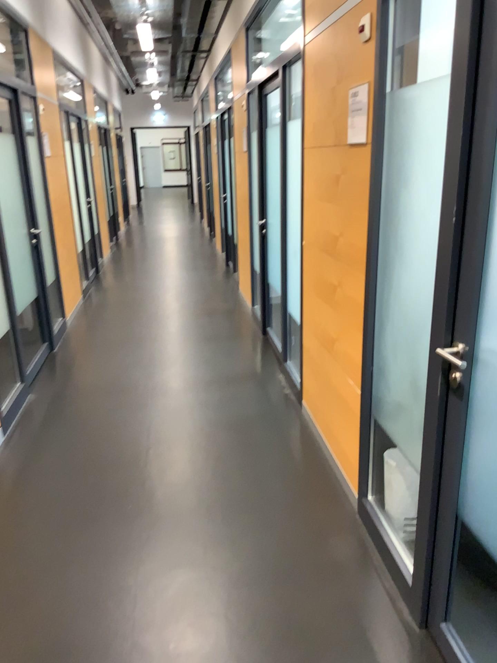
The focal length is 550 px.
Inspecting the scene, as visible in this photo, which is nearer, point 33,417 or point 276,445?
point 276,445

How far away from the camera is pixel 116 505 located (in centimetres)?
258

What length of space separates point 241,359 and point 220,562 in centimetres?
221

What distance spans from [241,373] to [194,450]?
3.65ft

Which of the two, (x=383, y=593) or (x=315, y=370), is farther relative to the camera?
(x=315, y=370)

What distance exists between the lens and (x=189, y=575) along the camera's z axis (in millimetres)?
2129

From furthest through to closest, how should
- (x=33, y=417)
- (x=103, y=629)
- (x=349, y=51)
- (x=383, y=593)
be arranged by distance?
(x=33, y=417), (x=349, y=51), (x=383, y=593), (x=103, y=629)

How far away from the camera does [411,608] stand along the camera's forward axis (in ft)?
6.01

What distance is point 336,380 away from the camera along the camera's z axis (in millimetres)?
2660

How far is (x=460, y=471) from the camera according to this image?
1.67 metres

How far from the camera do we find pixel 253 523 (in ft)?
7.93

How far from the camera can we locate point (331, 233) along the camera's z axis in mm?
2535

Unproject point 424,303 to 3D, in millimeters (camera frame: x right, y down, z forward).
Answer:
(580, -69, 1802)

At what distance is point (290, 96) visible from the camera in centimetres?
367

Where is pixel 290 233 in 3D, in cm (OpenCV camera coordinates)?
(28, -61, 366)

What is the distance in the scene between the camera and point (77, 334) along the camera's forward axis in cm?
493

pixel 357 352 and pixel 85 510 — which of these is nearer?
pixel 357 352

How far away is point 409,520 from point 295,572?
48 centimetres

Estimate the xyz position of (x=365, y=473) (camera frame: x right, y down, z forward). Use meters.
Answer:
(0.51, 0.65, 2.40)

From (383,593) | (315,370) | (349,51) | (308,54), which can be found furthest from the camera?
(315,370)

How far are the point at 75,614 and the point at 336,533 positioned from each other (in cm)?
108

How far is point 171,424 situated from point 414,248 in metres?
1.98

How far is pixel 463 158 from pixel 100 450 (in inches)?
95.6
